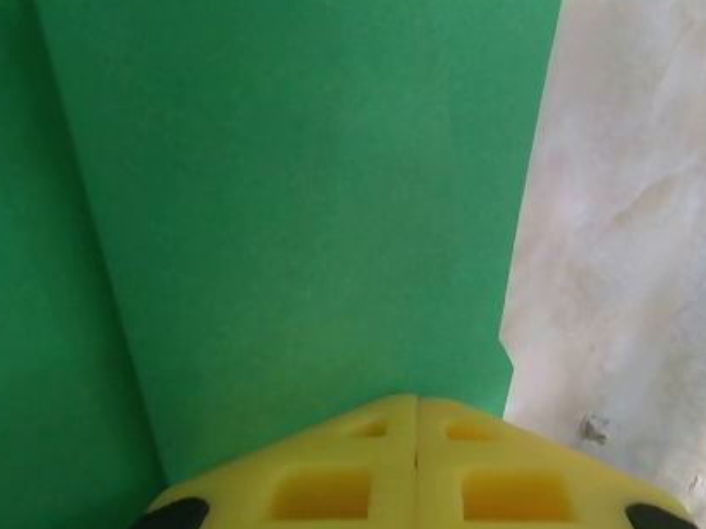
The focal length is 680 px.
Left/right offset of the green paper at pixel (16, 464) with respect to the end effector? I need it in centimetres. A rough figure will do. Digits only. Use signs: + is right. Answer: -4
